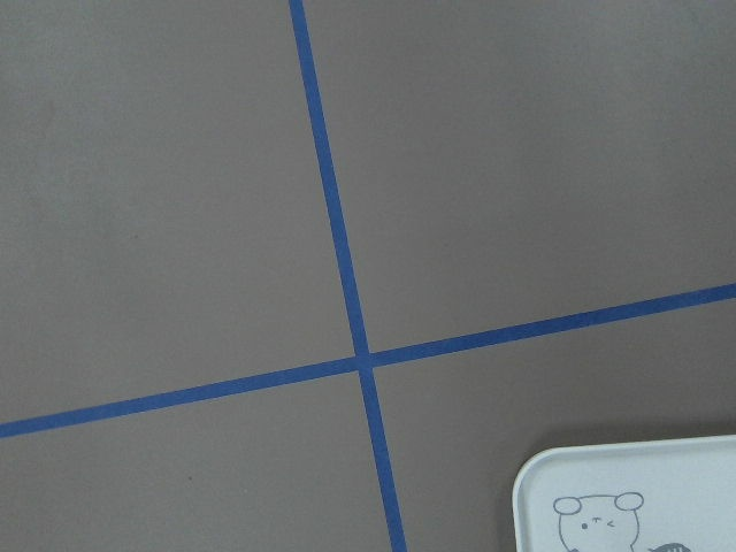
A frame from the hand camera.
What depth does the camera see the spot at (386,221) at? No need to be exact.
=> roughly 378 millimetres
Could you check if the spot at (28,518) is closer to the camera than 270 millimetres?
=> nope
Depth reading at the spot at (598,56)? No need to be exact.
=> roughly 381 millimetres
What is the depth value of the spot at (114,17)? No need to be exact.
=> roughly 395 millimetres
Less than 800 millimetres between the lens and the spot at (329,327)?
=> yep
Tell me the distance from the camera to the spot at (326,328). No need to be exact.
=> roughly 374 millimetres
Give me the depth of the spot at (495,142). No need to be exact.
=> roughly 379 millimetres
